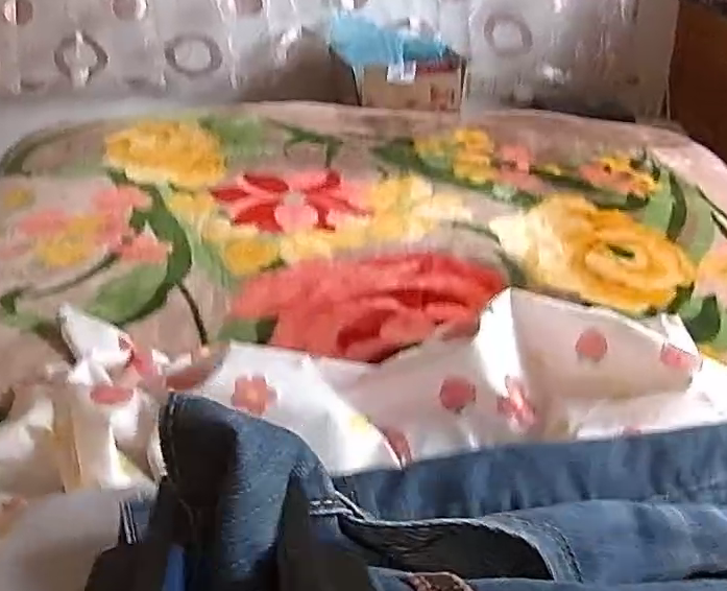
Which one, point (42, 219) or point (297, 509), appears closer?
point (297, 509)

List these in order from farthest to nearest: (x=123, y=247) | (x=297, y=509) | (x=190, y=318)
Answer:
(x=123, y=247), (x=190, y=318), (x=297, y=509)

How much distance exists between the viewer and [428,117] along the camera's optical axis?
1.25 metres

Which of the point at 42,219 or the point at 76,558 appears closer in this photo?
the point at 76,558

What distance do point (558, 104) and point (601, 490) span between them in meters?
1.93

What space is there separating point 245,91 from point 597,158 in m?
1.07

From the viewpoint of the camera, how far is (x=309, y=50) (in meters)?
1.78

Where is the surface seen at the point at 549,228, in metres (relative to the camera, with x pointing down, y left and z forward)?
(-0.103, -0.284, 0.949)

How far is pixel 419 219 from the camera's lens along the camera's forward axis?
94.0 cm

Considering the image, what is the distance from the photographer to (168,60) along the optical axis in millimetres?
1720

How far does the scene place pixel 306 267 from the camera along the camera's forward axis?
2.675 feet

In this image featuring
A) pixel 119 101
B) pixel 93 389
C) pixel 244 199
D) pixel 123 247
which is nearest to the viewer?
pixel 93 389

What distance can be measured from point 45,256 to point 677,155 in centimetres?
123.3

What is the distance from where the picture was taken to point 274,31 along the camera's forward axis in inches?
68.20

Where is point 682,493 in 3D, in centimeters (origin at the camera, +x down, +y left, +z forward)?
(7.6, -13.4, 23.3)

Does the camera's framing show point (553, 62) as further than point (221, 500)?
Yes

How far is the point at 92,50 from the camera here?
65.41 inches

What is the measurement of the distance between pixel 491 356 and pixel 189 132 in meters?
0.74

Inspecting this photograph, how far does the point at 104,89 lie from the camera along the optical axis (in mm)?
1733

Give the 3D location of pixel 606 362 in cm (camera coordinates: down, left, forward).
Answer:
(6.1, -23.8, 59.3)

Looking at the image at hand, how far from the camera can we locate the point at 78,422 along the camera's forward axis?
437 mm

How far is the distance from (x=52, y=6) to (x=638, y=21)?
180.6 cm

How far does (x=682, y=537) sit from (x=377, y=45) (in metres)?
1.70
